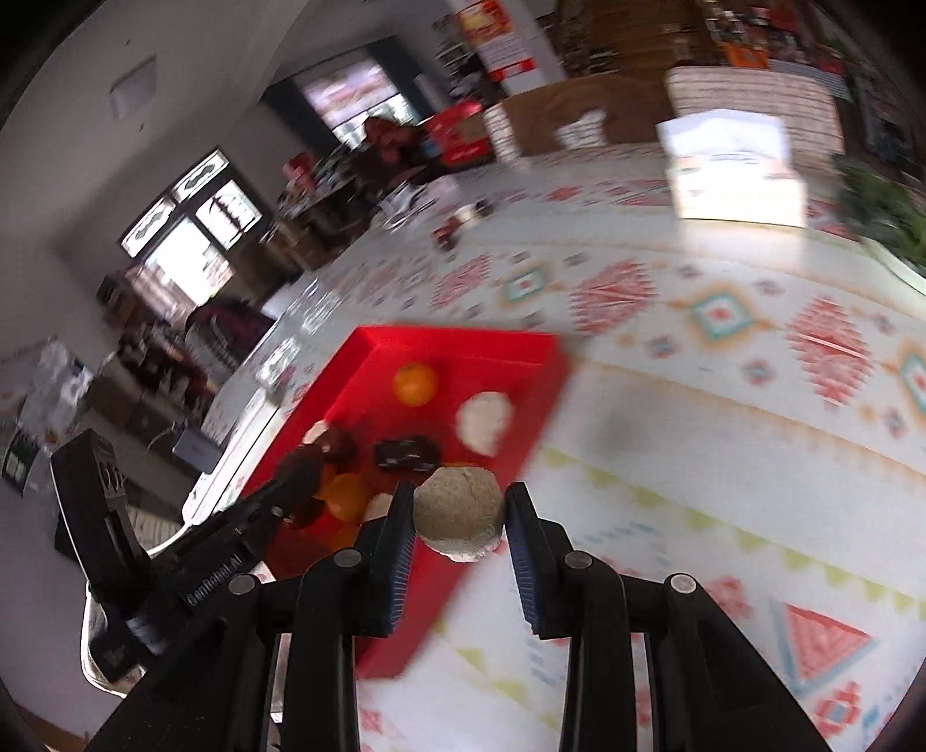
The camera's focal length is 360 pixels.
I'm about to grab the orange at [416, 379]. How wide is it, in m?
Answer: roughly 0.03 m
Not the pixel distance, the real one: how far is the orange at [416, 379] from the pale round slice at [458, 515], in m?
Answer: roughly 0.17 m
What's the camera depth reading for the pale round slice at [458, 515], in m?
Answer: roughly 0.10 m
